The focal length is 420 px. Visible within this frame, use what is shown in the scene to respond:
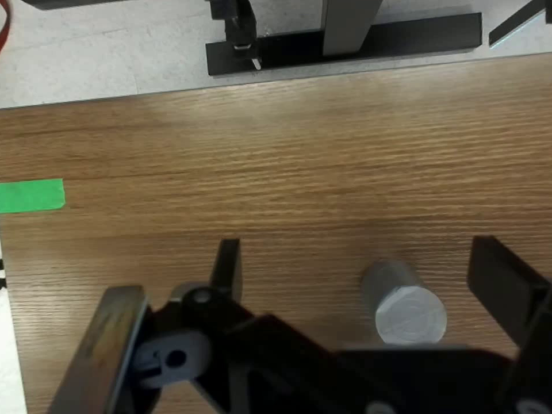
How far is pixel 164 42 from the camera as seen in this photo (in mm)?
1049

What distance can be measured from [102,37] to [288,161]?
3.104 feet

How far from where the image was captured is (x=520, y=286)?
12.7cm

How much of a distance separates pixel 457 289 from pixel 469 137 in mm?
115

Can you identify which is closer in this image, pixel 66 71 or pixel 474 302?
pixel 474 302

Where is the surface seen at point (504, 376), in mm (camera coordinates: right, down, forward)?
(42, 31, 77)

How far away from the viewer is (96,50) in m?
1.068

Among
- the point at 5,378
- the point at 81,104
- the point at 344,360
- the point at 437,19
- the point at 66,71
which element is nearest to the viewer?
the point at 344,360

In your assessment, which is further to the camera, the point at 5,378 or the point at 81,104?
the point at 5,378

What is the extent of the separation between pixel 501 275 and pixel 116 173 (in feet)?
0.937

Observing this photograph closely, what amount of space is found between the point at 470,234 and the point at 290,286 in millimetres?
142

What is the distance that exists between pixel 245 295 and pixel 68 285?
147mm

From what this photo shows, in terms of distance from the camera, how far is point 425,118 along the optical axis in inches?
12.13

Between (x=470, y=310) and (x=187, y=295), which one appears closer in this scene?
(x=187, y=295)

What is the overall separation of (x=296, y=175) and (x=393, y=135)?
78 millimetres

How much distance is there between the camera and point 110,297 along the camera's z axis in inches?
4.40

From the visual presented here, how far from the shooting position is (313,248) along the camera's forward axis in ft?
1.074

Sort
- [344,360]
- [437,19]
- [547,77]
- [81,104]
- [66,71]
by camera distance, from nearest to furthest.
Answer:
[344,360] < [547,77] < [81,104] < [437,19] < [66,71]

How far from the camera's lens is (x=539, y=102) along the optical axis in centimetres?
29.9

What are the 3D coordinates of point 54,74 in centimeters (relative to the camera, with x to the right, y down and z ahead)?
(-56.2, -33.7, 108.6)

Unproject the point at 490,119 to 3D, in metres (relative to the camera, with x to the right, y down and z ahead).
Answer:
(0.156, -0.064, 0.304)

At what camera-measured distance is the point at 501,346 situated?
32.3cm

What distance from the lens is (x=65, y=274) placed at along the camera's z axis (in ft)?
1.147
